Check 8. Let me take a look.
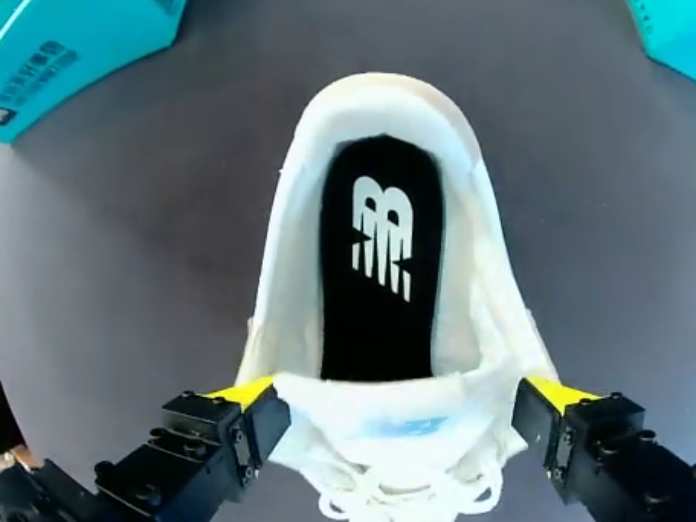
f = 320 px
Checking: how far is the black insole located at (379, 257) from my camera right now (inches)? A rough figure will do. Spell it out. six inches
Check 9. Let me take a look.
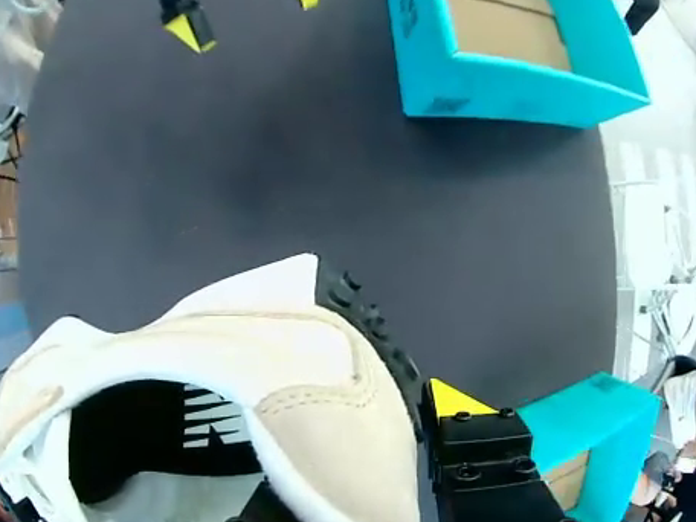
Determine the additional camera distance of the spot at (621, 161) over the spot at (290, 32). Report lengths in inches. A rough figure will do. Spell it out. thirty-four inches
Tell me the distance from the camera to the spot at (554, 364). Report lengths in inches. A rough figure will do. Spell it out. fifteen inches
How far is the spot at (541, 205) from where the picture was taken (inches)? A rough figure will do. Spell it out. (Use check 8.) seven inches
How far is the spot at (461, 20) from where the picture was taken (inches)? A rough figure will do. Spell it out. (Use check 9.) thirteen inches
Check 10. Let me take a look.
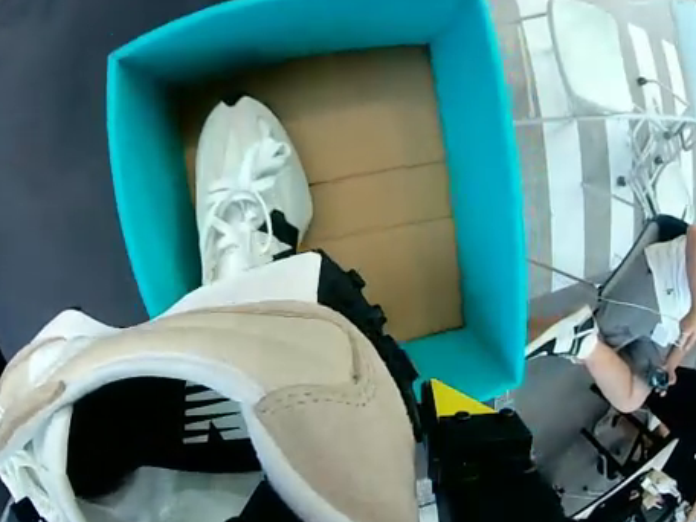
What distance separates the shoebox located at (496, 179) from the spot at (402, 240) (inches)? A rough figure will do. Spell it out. six inches
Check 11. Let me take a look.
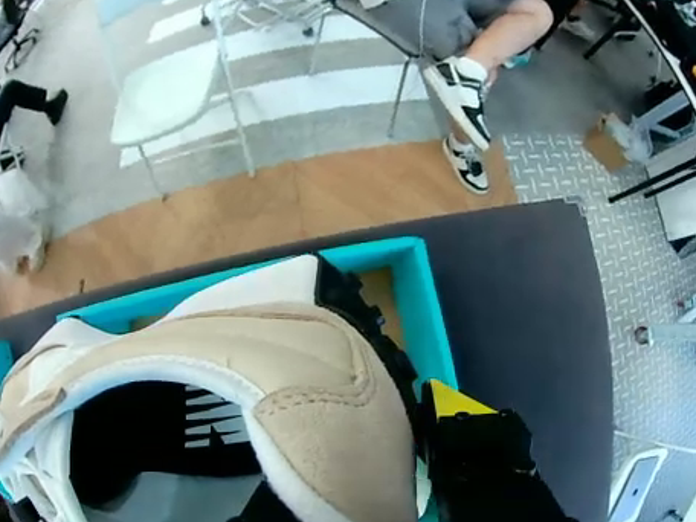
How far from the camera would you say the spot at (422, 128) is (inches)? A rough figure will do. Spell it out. forty-nine inches
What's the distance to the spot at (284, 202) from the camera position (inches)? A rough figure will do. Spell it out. forty-six inches
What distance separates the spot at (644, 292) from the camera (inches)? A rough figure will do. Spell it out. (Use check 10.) twenty-seven inches
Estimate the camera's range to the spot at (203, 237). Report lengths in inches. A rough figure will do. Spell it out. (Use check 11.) forty-five inches
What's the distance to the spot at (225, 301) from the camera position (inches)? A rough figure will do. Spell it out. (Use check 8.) eight inches
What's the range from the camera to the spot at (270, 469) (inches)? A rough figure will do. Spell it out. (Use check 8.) nine inches
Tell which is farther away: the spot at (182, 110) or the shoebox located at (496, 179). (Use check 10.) the spot at (182, 110)
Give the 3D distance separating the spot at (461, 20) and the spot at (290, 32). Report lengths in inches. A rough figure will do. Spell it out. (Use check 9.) nine inches
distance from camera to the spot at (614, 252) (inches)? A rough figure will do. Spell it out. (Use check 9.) fifteen inches
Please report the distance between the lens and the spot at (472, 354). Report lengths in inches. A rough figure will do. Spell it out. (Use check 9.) fifteen inches
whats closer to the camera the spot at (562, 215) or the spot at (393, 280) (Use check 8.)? the spot at (393, 280)
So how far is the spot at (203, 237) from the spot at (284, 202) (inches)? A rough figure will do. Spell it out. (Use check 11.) thirteen inches
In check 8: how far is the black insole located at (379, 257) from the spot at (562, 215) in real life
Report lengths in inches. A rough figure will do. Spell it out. five inches
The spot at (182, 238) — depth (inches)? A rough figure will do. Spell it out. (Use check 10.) twelve inches
